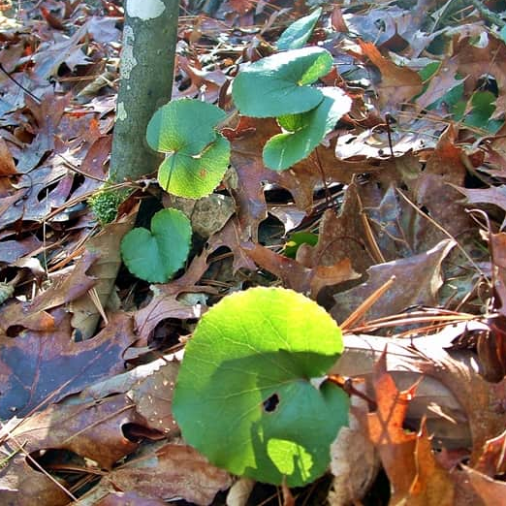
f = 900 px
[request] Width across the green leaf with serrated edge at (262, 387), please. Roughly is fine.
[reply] ~70 millimeters
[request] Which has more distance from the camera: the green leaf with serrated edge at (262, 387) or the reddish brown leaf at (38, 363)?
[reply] the reddish brown leaf
